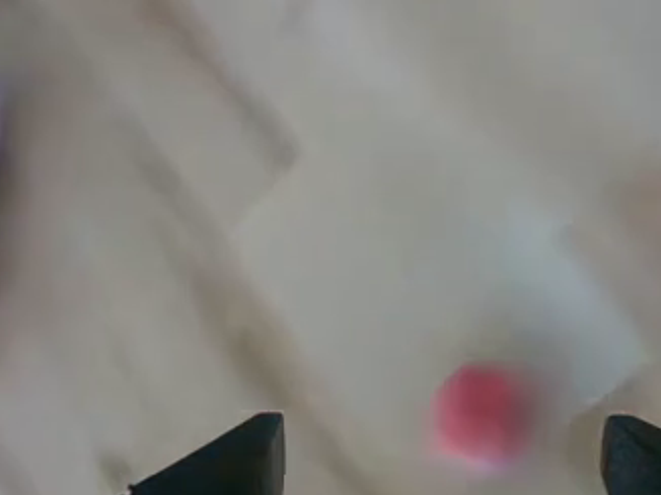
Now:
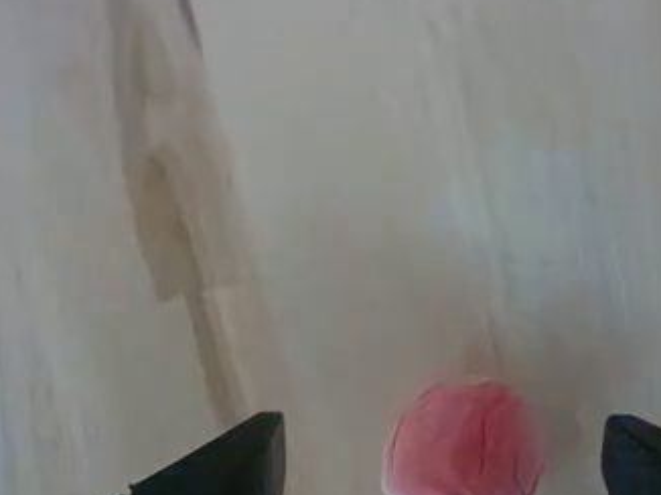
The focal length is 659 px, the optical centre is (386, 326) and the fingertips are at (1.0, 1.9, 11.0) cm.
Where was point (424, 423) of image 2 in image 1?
[446, 398]
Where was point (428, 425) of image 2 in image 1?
[449, 397]
